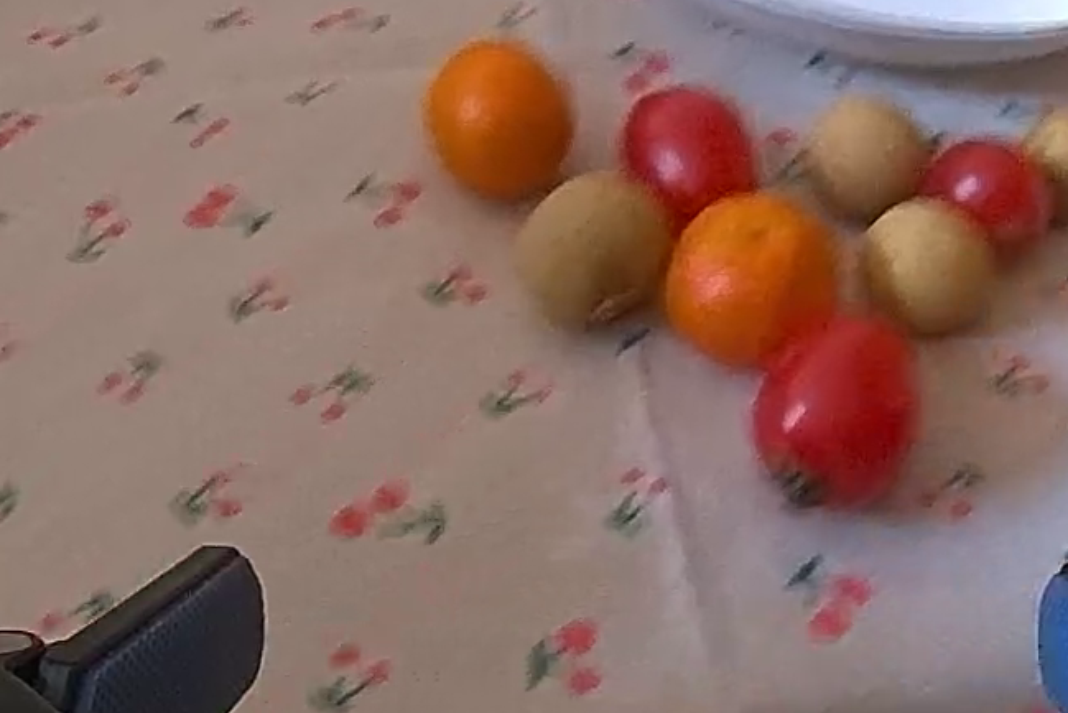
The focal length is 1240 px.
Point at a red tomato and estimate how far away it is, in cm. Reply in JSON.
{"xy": [841, 391], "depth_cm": 20.8}
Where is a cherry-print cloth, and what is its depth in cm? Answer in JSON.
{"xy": [55, 249], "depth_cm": 25.0}
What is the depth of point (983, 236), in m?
0.26
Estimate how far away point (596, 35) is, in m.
0.32
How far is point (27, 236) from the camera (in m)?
0.25
